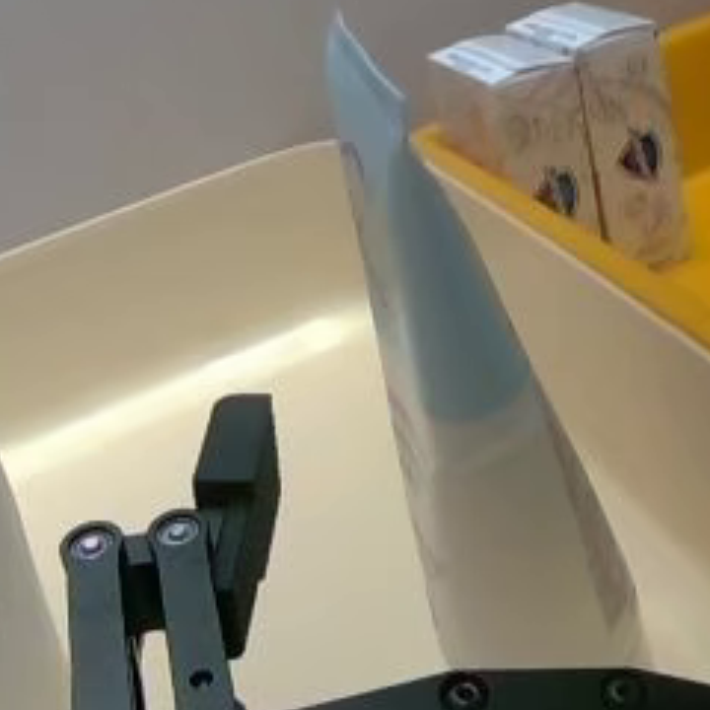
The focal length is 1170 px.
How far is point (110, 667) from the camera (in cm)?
14.5
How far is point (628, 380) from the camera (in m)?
0.32
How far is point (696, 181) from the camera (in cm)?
54.2
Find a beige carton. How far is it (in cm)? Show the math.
Position in the image: (610, 48)
Opposite edges: (571, 5), (687, 251)
Size in pixels = √((687 − 571)² + (251 − 5)²) = 272 px
Physical size ≈ 10.9 cm
Depth = focal length × physical size / size in pixels = 1170 × 10.9 / 272 = 46.9 cm
